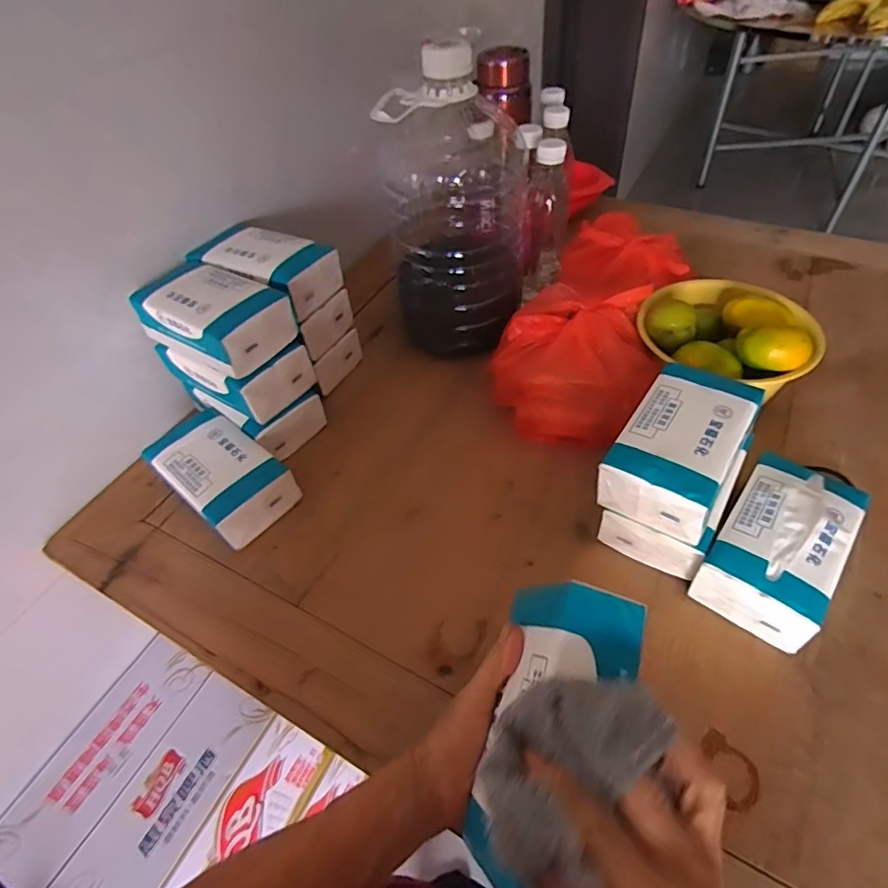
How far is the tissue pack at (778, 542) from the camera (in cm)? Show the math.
Edges: (830, 473), (744, 630)
Physical size ≈ 15.8 cm
Size in pixels = √((830 − 744)² + (630 − 473)²) = 179 px
Focal length ≈ 530 px
Distance from the camera = focal length × physical size ÷ size in pixels = 530 × 15.8 ÷ 179 = 46.8 cm
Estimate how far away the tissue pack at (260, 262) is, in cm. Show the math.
Edges: (186, 256), (343, 286)
Physical size ≈ 18.9 cm
Size in pixels = √((343 − 186)² + (286 − 256)²) = 160 px
Distance from the camera = focal length × physical size ÷ size in pixels = 530 × 18.9 ÷ 160 = 62.6 cm
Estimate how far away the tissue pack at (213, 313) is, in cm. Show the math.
Edges: (150, 282), (283, 348)
Physical size ≈ 16.1 cm
Size in pixels = √((283 − 150)² + (348 − 282)²) = 148 px
Distance from the camera = focal length × physical size ÷ size in pixels = 530 × 16.1 ÷ 148 = 57.7 cm
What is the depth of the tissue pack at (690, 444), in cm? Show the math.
Edges: (709, 373), (640, 524)
Physical size ≈ 14.9 cm
Size in pixels = √((709 − 640)² + (524 − 373)²) = 166 px
Distance from the camera = focal length × physical size ÷ size in pixels = 530 × 14.9 ÷ 166 = 47.6 cm
